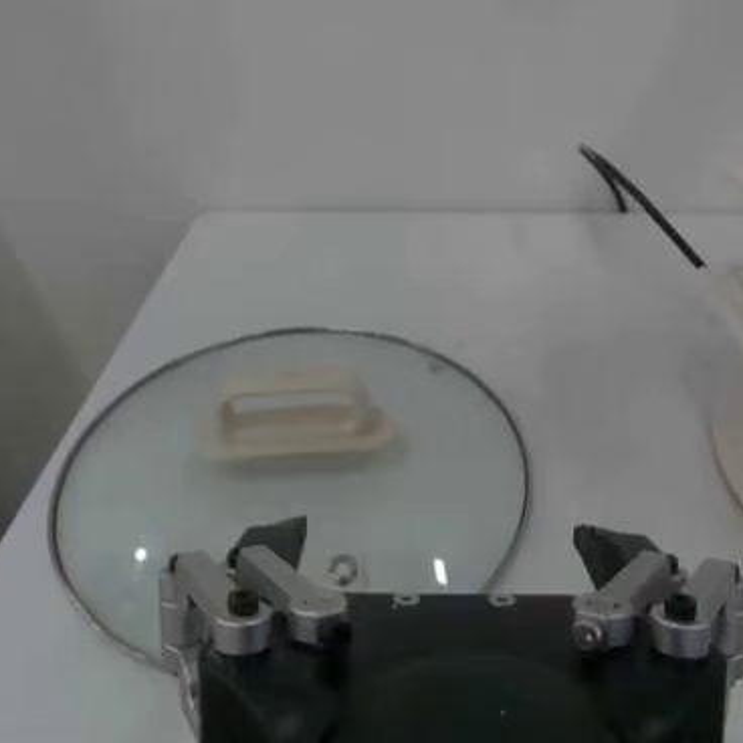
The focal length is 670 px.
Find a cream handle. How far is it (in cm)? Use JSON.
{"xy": [299, 422], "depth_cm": 38.2}
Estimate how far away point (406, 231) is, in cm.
65.7
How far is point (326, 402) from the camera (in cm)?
37.8
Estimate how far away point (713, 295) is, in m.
0.34
